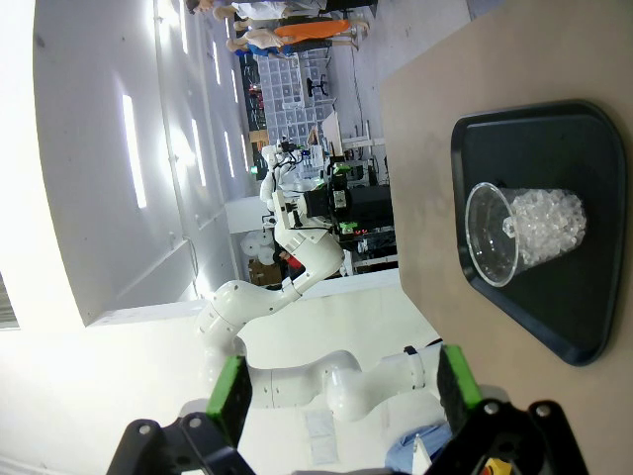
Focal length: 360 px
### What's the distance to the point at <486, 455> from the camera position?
Approximately 0.08 m.

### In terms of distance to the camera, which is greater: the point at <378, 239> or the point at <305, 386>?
That's the point at <378, 239>.

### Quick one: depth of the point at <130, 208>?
Roughly 2.74 m from the viewpoint.

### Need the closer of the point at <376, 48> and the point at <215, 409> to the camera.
The point at <215, 409> is closer.

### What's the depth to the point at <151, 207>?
That's 3.16 m.

